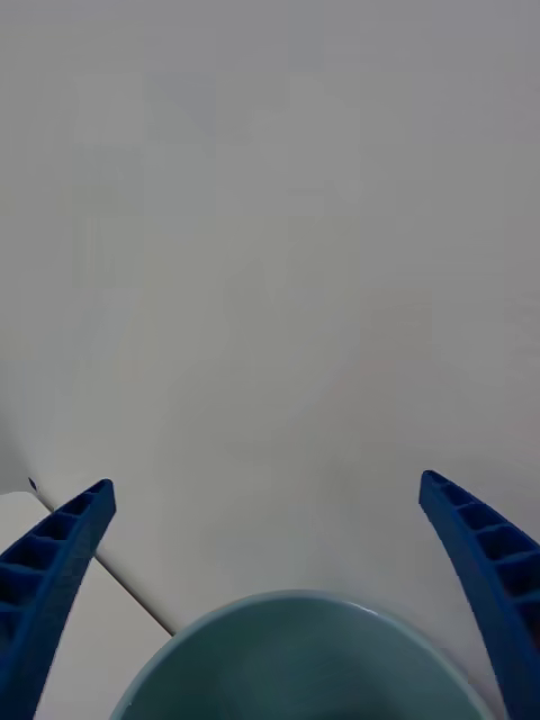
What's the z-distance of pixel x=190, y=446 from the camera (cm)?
That's 32.8cm.

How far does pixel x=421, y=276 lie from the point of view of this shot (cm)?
Its depth is about 17.0cm.

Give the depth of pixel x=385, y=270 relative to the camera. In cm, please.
I'd estimate 17.9cm.

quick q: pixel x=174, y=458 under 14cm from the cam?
No.

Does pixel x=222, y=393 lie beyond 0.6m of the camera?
No.

